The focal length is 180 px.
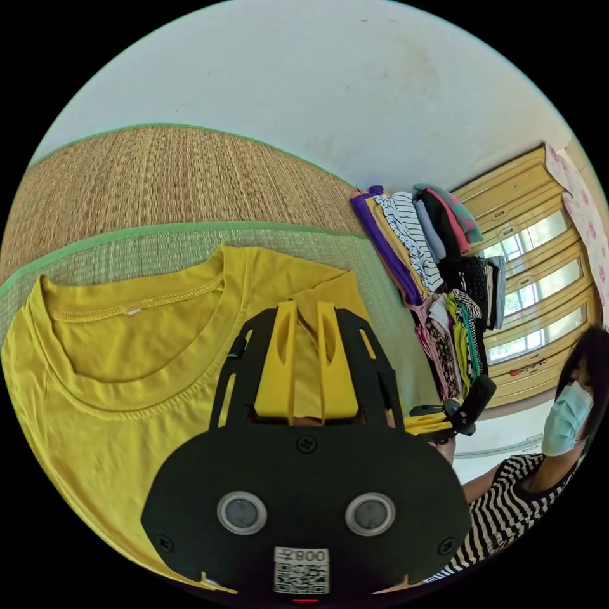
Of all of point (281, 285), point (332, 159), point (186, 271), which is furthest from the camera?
point (332, 159)

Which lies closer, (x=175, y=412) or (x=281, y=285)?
(x=175, y=412)

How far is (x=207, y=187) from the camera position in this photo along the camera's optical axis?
21.9 centimetres

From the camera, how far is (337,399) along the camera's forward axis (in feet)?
0.214

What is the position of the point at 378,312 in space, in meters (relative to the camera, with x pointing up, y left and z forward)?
(-0.009, -0.186, 0.436)

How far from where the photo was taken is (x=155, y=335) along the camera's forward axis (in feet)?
0.455

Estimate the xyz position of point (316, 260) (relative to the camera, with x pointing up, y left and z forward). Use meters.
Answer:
(0.094, -0.021, 0.338)

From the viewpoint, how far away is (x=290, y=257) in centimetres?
27.9

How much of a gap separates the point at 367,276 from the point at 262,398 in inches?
17.53

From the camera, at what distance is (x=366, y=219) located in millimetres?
530

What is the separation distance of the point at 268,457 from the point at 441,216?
4.144 ft

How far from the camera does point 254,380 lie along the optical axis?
2.81 inches

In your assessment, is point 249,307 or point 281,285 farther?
point 281,285

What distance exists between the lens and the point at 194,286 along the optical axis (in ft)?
0.582

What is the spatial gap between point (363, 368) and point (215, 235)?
0.240 meters

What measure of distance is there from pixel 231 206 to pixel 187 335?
20.7cm

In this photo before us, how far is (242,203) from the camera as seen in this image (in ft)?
0.838

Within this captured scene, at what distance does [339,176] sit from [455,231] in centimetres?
79.4

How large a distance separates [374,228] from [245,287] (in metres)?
0.498

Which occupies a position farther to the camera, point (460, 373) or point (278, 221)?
point (460, 373)

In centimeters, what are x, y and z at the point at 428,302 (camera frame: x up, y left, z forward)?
(2.5, -53.0, 66.3)

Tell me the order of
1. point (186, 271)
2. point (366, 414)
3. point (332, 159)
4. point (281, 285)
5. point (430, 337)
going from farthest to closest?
1. point (430, 337)
2. point (332, 159)
3. point (281, 285)
4. point (186, 271)
5. point (366, 414)

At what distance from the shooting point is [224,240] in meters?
0.221
